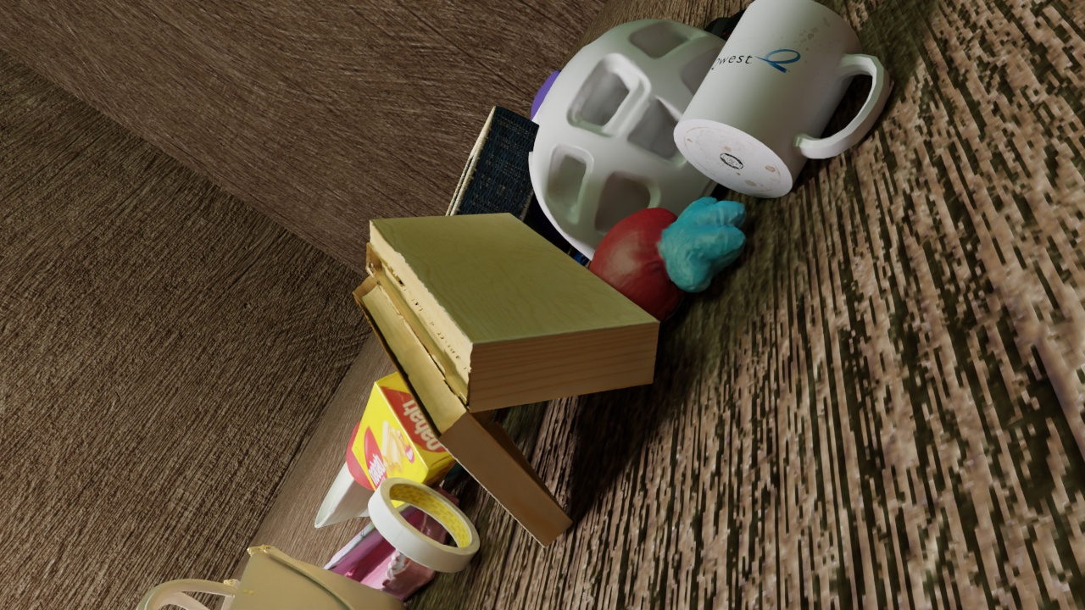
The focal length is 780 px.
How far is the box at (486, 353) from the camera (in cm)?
56.0
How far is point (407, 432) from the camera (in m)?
0.724
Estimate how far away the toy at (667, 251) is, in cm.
54.4
